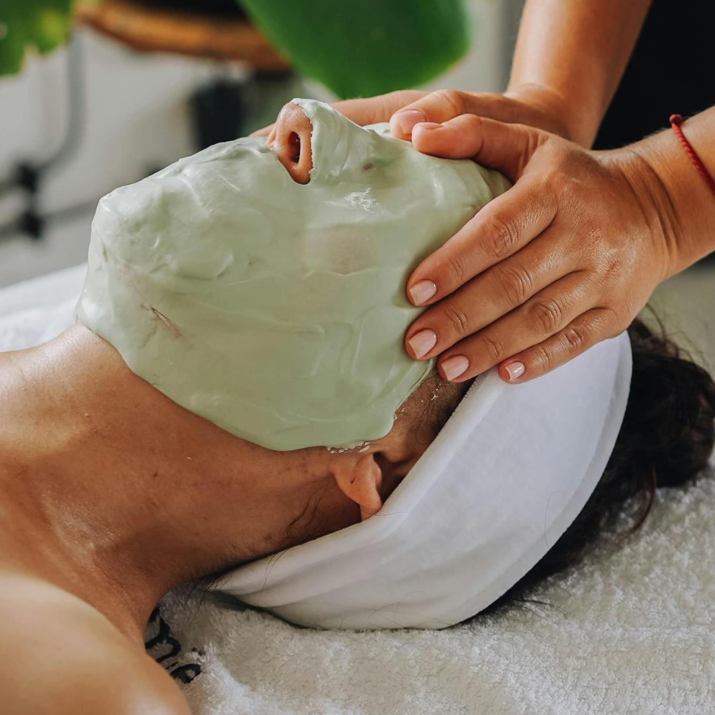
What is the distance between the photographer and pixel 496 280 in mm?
907

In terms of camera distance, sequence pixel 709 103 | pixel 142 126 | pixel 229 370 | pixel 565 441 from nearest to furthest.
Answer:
pixel 229 370
pixel 565 441
pixel 709 103
pixel 142 126

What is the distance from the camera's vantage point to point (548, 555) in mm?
1154

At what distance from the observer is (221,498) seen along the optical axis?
95 centimetres

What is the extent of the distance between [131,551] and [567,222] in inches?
23.9

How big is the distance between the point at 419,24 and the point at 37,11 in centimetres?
82

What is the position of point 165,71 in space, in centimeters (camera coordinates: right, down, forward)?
(-58, -87, 260)

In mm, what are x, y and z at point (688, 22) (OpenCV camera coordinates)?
(638, -645, 1648)

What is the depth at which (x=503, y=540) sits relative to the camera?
106 centimetres

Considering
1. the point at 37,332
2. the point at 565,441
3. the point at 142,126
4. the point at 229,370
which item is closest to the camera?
the point at 229,370

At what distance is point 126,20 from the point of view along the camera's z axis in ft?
7.86

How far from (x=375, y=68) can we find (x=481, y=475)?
0.93 m

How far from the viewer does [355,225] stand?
0.88 m

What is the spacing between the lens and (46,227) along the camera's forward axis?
8.36 feet

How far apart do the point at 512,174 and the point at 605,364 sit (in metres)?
0.28

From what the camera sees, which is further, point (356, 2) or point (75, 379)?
point (356, 2)

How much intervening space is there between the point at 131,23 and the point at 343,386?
1905mm

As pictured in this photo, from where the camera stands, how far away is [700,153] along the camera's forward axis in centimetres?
105

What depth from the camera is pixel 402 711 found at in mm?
916

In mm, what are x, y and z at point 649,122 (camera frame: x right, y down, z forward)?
(592, -476, 1733)

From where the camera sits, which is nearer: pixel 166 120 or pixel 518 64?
pixel 518 64

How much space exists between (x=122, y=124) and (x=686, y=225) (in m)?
2.00

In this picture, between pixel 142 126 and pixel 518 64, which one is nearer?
pixel 518 64
